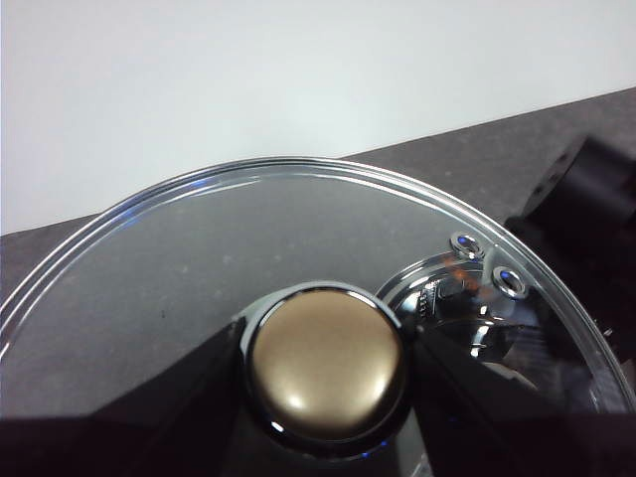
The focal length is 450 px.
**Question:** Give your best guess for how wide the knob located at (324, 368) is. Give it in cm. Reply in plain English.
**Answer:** Side to side, the width of the knob located at (324, 368) is about 4.0 centimetres.

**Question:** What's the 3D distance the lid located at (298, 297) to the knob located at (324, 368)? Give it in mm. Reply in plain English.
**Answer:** The estimated distance from the knob located at (324, 368) to the lid located at (298, 297) is 20 millimetres.

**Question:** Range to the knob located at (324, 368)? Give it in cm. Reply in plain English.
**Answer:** The knob located at (324, 368) appears at a camera distance of 10.3 centimetres.

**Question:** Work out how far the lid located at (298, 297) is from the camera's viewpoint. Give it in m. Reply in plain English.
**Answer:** The estimated depth of the lid located at (298, 297) from the camera is 0.115 metres.

